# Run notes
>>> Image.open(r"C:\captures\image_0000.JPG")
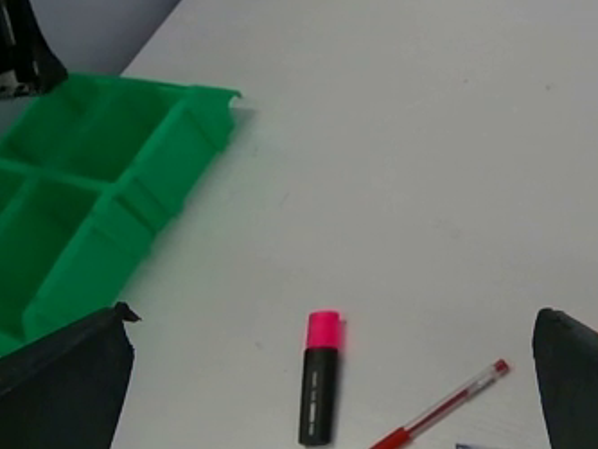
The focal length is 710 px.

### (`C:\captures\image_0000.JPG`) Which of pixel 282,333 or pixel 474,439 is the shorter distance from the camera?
pixel 474,439

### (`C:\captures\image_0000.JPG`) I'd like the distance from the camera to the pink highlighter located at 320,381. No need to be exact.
~52 centimeters

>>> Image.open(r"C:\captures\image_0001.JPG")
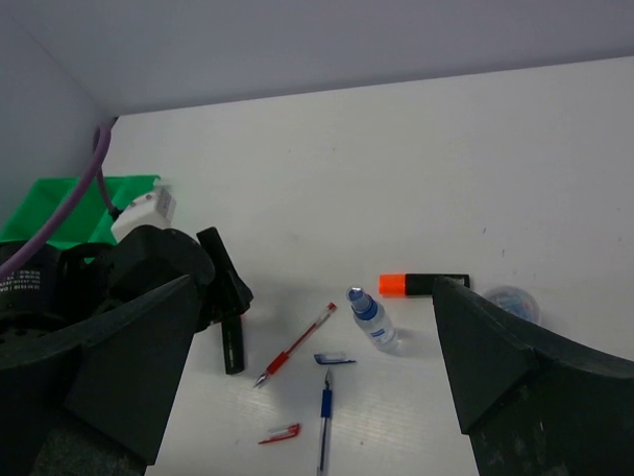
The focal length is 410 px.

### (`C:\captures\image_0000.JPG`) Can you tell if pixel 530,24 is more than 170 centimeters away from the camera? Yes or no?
no

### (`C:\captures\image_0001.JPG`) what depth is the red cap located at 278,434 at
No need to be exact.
~46 centimeters

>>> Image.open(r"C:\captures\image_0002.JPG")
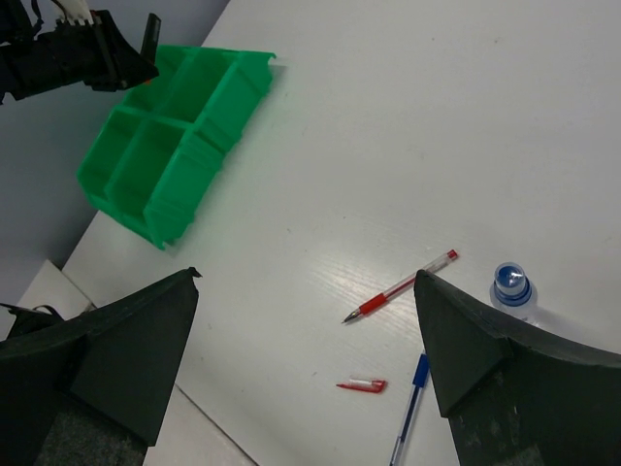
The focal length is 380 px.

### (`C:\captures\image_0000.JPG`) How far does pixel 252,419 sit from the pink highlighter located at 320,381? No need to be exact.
~7 centimeters

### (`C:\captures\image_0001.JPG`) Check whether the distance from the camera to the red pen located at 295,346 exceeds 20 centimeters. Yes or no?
yes

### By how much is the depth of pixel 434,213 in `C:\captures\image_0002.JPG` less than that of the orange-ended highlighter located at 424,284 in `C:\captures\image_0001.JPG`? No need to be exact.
7 centimeters

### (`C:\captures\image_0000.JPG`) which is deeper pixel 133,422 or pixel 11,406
pixel 133,422

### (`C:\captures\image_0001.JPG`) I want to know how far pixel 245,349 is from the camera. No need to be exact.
~53 centimeters

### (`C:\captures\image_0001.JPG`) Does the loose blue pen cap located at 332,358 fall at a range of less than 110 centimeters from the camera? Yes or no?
yes

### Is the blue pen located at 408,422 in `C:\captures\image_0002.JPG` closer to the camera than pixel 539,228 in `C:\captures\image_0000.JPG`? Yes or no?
yes

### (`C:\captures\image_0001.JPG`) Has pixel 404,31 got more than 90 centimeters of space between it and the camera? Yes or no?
no

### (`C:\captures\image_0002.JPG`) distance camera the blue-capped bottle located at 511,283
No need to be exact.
~23 centimeters

